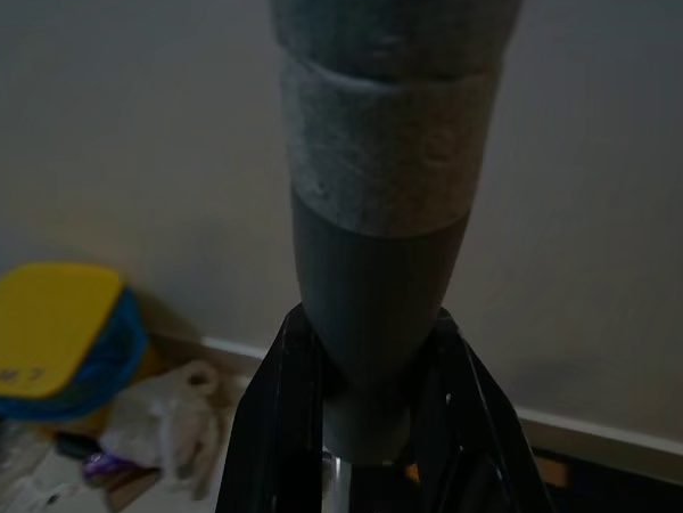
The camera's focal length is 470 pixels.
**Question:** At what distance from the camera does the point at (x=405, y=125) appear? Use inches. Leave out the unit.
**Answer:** 2.2

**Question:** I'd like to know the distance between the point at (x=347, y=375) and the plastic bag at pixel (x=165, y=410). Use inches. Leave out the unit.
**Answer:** 30.9

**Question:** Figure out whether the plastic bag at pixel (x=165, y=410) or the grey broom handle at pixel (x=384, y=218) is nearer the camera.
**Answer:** grey broom handle

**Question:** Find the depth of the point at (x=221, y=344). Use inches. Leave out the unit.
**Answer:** 34.4

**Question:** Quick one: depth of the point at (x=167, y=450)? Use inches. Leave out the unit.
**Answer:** 29.7

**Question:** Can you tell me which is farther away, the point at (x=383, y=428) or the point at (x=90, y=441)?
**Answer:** point at (x=90, y=441)

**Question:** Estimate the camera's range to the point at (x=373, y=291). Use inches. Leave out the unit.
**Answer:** 2.5

